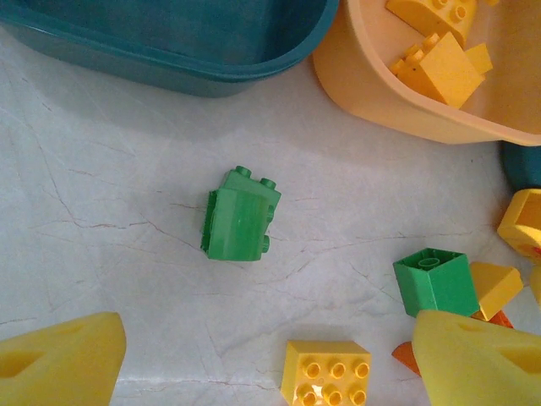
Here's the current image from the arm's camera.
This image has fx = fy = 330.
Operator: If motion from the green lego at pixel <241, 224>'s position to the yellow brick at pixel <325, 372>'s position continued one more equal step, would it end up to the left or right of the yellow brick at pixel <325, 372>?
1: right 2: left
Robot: 1
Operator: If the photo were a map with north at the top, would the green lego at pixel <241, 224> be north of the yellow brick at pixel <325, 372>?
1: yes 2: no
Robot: 1
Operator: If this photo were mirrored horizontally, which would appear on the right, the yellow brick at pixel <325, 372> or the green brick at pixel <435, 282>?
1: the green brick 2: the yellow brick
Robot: 2
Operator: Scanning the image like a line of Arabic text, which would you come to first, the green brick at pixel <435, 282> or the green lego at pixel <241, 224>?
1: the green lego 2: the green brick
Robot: 2
